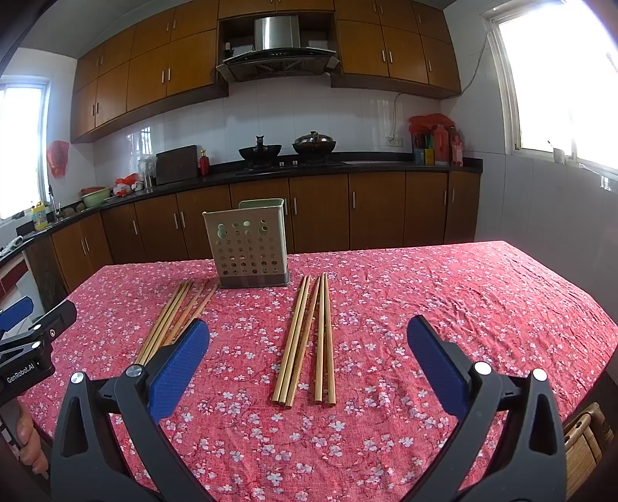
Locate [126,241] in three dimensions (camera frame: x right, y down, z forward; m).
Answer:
(-1.414, -0.070, 1.452)

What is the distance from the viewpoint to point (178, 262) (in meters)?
0.54

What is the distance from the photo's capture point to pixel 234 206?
1.47 metres

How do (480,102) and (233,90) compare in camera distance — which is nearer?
(480,102)

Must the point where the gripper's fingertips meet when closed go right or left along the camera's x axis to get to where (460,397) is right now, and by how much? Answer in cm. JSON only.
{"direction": "right", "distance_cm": 4.9}

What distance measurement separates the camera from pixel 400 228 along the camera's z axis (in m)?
1.64

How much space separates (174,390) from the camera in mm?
68

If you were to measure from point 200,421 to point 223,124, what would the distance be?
211.2cm

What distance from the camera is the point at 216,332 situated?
30.4 cm

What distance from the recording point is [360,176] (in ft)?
4.84

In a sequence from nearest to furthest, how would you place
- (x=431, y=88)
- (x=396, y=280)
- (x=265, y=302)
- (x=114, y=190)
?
(x=265, y=302) < (x=396, y=280) < (x=431, y=88) < (x=114, y=190)

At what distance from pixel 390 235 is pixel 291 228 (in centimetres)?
71.0

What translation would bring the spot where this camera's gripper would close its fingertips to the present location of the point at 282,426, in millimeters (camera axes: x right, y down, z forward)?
(-26, 126, 46)

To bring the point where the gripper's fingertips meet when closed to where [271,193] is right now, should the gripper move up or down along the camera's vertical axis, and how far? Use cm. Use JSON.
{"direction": "up", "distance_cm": 39.9}

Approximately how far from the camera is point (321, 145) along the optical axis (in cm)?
155.4

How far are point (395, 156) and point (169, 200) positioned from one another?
1909 millimetres

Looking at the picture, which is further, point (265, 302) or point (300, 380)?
point (265, 302)

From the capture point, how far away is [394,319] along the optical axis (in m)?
0.31

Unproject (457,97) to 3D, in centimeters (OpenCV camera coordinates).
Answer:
(136.2, -140.7, 152.8)

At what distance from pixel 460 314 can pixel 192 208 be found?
5.113ft

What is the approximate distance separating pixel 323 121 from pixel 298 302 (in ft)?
6.21

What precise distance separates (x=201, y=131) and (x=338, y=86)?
1.25 meters

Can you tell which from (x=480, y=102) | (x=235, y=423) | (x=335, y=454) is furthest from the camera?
(x=480, y=102)

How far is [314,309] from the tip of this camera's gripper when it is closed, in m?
0.22

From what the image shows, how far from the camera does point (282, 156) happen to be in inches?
72.02

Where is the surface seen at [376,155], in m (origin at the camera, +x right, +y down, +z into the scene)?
(0.610, -0.857, 1.970)
